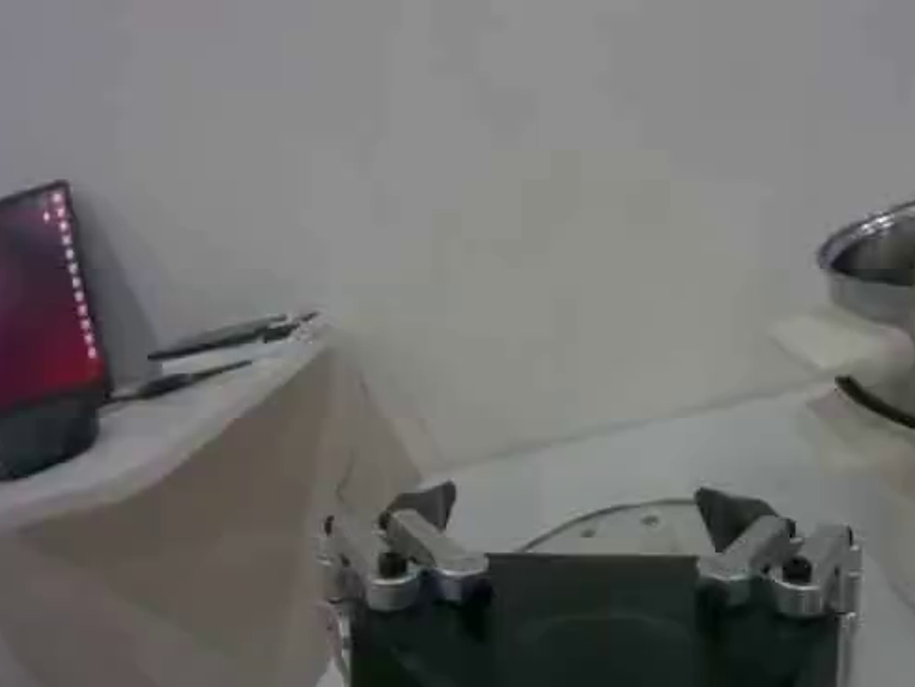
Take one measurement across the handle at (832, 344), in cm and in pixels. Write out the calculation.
Actual size ≈ 7.1 cm
Edges: (773, 339), (914, 351)
Size in the image = sqrt((914 - 773)^2 + (351 - 339)^2) = 142 px
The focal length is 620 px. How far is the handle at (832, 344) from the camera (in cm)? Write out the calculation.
Distance from the camera = focal length * actual size / size in the image = 620 * 7.1 / 142 = 31.0 cm
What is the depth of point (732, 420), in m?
0.680
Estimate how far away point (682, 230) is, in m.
0.670
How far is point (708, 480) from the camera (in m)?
0.586
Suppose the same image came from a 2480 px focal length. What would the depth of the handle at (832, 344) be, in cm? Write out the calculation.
Distance from the camera = focal length * actual size / size in the image = 2480 * 7.1 / 142 = 124.0 cm
